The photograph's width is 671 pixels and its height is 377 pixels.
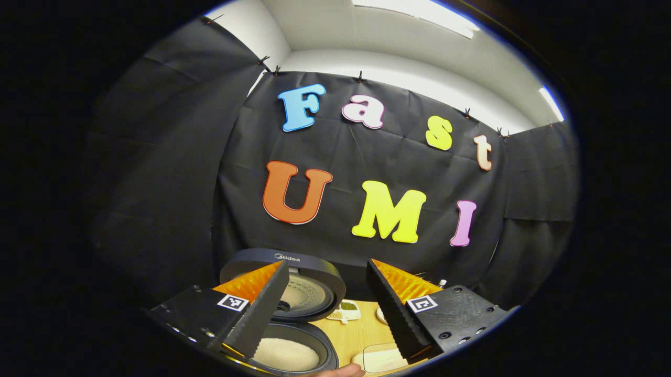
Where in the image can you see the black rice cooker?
(293, 335)

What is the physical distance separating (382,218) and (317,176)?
349mm

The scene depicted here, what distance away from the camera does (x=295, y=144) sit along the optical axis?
749 millimetres

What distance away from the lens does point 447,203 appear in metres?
0.694

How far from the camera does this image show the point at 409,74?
0.890m

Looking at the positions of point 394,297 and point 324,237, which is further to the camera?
point 324,237

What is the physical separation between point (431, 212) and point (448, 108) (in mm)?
763

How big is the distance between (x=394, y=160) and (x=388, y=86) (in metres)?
0.557

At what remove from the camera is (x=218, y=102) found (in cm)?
55.0

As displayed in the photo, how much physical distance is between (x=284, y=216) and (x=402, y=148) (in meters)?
0.647

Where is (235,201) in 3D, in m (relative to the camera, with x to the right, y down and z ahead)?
(-0.465, 0.063, 0.694)

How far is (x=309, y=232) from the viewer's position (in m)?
0.689

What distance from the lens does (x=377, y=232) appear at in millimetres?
692

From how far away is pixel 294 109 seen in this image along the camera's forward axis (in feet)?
2.508

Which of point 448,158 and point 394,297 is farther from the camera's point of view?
point 448,158

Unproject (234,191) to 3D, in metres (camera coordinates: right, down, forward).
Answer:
(-0.474, 0.009, 0.700)

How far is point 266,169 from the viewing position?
0.727 metres

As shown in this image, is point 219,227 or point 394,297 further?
point 219,227

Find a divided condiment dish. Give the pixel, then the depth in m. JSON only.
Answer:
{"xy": [346, 310], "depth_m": 0.514}
